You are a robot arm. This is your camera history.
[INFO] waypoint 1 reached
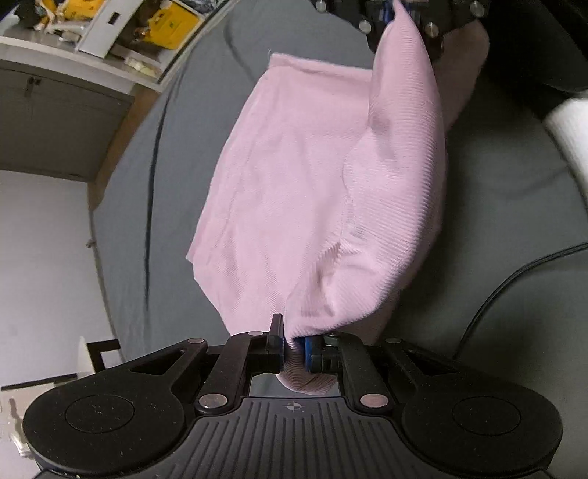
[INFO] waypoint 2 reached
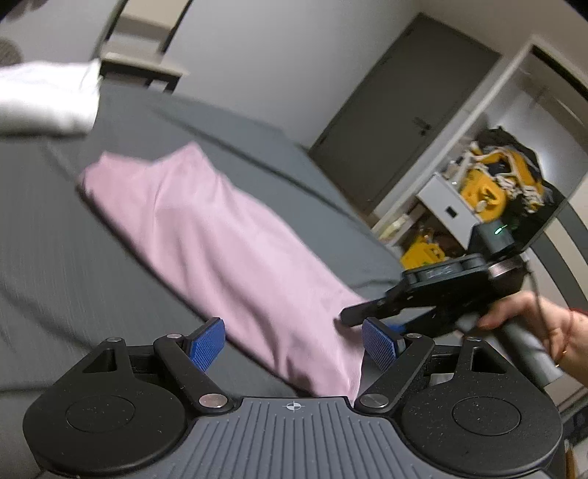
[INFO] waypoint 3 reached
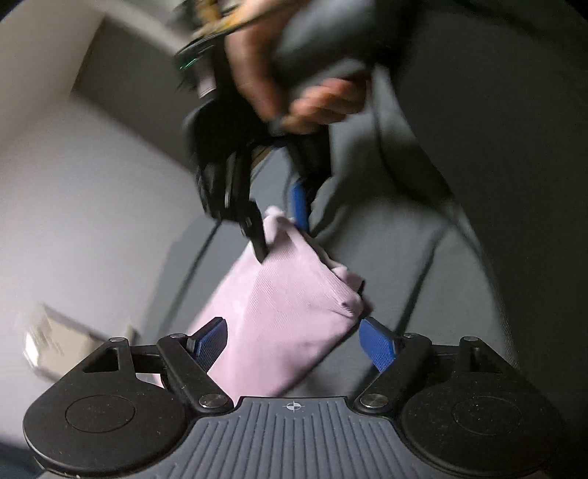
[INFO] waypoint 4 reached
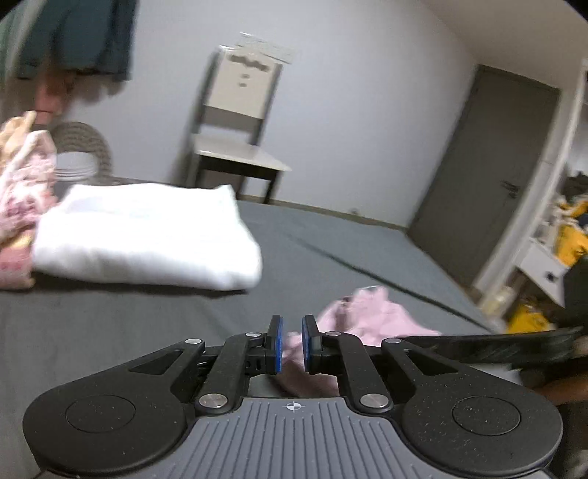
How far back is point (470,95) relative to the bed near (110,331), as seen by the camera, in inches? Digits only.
60.2
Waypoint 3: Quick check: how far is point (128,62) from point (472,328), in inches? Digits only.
97.4
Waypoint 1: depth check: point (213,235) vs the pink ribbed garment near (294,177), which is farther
point (213,235)
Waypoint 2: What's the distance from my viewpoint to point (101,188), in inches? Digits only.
6.8
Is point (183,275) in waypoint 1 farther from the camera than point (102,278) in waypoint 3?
no
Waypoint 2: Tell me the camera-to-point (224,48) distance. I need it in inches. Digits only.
49.1
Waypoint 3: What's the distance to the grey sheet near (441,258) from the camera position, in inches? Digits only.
6.1
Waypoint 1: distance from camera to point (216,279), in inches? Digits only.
14.3
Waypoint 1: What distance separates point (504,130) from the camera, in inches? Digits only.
7.2
